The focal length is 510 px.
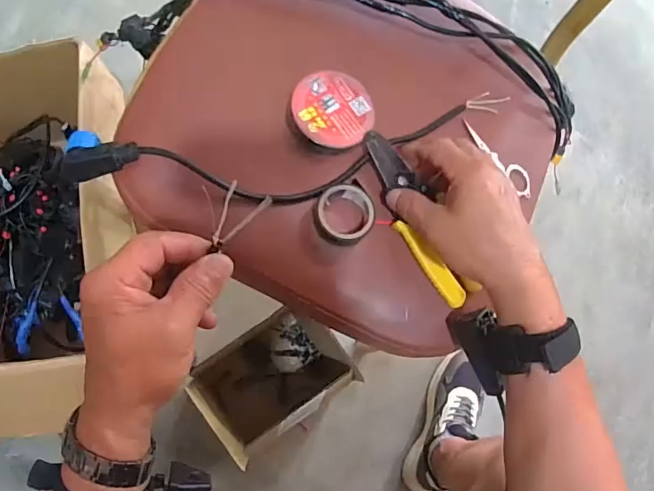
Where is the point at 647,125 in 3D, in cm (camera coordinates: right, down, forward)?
(84.1, -32.9, 112.3)

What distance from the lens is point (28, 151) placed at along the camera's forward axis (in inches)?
28.00

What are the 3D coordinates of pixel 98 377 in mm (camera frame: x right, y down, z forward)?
(-130, 74, 263)

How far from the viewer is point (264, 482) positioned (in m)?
0.790

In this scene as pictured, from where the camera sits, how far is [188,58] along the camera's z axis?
1.437ft

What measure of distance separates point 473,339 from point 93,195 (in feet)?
1.476

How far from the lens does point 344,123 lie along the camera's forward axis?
427 mm

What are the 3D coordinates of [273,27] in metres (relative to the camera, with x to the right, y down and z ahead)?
(-0.050, -0.207, 0.452)

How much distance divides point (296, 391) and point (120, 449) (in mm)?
605

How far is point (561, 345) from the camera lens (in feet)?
1.078

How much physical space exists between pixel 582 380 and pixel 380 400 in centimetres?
57.3

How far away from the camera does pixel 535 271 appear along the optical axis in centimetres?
34.5

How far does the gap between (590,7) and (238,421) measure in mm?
828

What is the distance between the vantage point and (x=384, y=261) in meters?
0.424

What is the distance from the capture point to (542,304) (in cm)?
33.6

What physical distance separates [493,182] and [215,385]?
0.627 m

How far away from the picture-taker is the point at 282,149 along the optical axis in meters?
0.429
